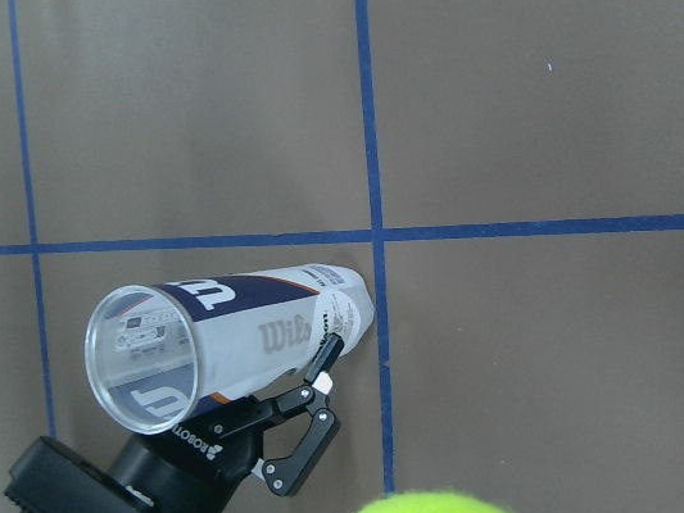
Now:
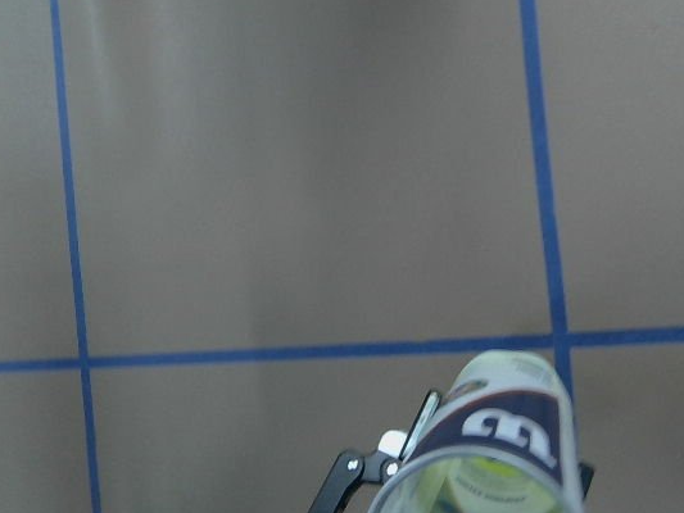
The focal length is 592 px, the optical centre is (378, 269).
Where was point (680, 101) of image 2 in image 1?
out of view
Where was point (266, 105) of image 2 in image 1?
out of view
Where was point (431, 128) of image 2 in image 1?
out of view
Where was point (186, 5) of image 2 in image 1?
out of view
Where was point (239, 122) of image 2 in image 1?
out of view
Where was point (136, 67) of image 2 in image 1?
out of view
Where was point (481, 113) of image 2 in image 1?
out of view
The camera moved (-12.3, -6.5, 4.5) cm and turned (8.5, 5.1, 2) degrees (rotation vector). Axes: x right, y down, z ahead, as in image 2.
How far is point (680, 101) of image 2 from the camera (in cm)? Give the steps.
Same point in image 1: out of view, so can't triangulate
Estimated depth ≈ 37.3 cm
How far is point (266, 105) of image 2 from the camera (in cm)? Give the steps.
Same point in image 1: out of view, so can't triangulate
Estimated depth ≈ 47.4 cm
